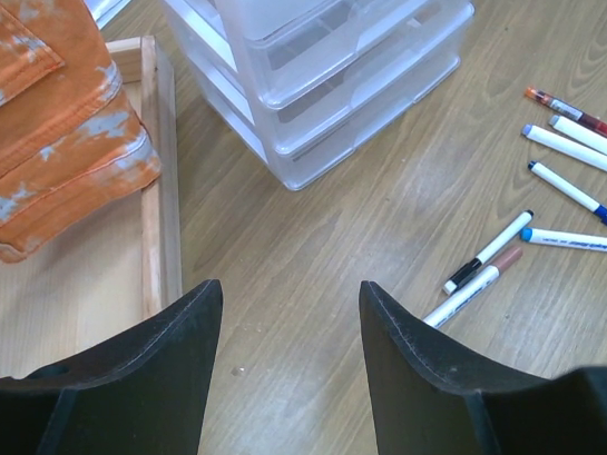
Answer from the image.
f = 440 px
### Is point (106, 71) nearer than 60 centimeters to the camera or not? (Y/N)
Y

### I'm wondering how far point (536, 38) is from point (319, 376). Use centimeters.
42.8 centimeters

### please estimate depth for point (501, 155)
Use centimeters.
42.9 centimeters

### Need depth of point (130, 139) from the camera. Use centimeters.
35.2 centimeters

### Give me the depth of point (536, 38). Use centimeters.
47.6 centimeters

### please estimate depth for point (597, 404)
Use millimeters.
32 millimeters

